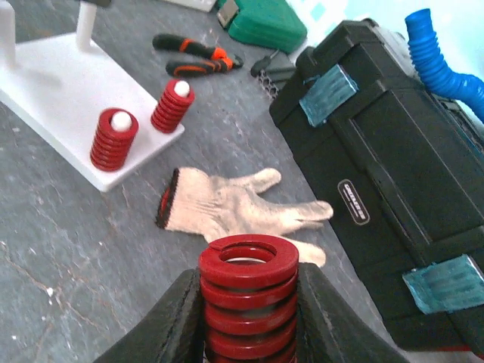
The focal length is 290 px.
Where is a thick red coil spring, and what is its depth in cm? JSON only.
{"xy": [172, 107], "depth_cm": 28.2}
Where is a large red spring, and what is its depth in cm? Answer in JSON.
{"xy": [249, 295], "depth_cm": 7.5}
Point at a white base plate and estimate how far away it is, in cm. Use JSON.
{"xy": [59, 87], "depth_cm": 27.5}
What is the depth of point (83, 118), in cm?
27.3
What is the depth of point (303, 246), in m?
0.339
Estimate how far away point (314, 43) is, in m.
0.604
